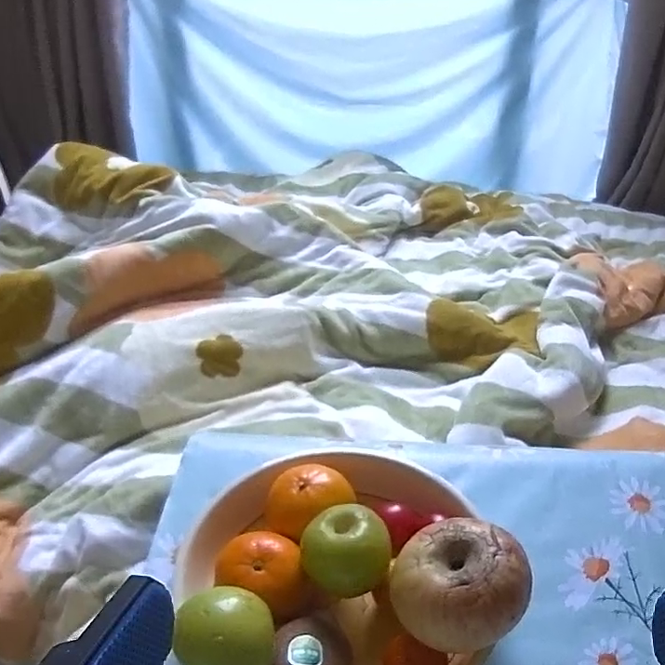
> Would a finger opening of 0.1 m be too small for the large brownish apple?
no
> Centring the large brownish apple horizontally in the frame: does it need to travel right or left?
left
